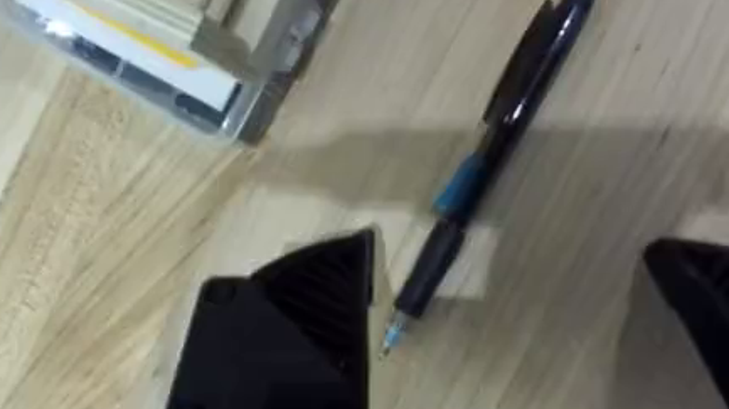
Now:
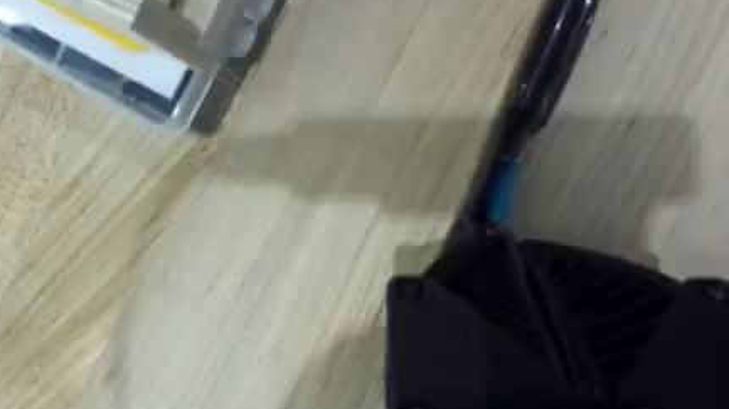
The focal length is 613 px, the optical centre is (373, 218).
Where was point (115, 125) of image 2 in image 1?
[167, 135]
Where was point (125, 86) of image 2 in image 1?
[178, 99]
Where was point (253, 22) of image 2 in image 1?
[298, 39]
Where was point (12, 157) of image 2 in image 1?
[72, 164]
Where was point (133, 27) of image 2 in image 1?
[191, 47]
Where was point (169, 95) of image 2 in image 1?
[219, 107]
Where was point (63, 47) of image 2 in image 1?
[122, 63]
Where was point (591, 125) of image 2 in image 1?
[624, 137]
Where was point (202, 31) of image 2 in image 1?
[252, 48]
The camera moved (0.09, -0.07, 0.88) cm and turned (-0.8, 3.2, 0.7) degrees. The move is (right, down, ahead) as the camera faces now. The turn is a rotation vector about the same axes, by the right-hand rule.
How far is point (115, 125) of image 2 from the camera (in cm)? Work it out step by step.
Same point in image 1: (167, 135)
Lens distortion: small
With the camera's turn undone = (167, 135) rotated by (0.8, -3.2, -0.7) degrees = (127, 127)
Disparity in x = 127 - 115 = 12 px
Pixels from centre = 127 - 373 = -246 px
Depth = (focal length * move right - pixels from centre * move ahead) / disparity = (613 * 0.09 - (-246) * 0.88) / 12 = (55.17 - (-216.48)) / 12 = 271.65 / 12 = 22.6 cm
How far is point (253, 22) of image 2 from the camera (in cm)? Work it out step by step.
Same point in image 1: (298, 39)
Lens distortion: small
With the camera's turn undone = (298, 39) rotated by (0.8, -3.2, -0.7) degrees = (260, 29)
Disparity in x = 260 - 253 = 7 px, too small to triangulate
Depth ≈ 19.8 cm
